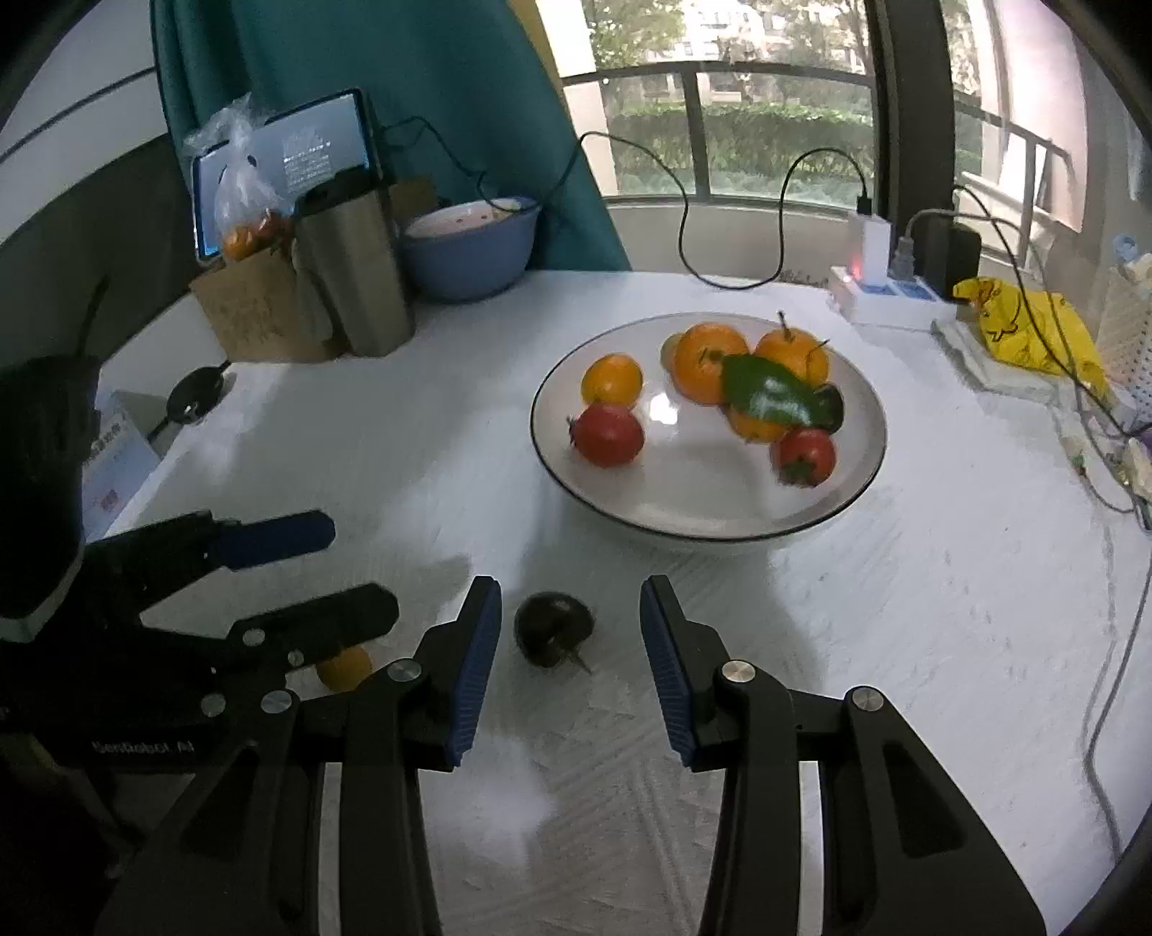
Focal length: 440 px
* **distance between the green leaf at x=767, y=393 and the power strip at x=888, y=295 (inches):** 8.0
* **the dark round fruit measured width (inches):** 1.0
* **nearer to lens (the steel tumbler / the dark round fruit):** dark round fruit
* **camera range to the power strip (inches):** 10.0
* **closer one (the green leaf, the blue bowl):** green leaf
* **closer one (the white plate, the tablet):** white plate
